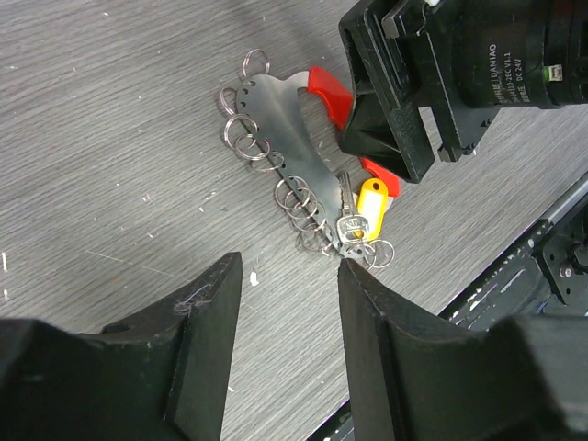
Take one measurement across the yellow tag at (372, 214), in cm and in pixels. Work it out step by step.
Actual size ~ 4.7 cm
Endpoints: (372, 178), (372, 240)
Apparent size = 240 - 178 = 62 px
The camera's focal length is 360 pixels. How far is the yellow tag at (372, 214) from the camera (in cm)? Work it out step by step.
Depth = focal length * actual size / apparent size = 360 * 4.7 / 62 = 27.3 cm
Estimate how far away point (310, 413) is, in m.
0.250
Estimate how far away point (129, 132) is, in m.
0.217
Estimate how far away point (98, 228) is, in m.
0.207
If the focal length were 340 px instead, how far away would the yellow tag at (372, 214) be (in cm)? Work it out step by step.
Depth = focal length * actual size / apparent size = 340 * 4.7 / 62 = 25.8 cm
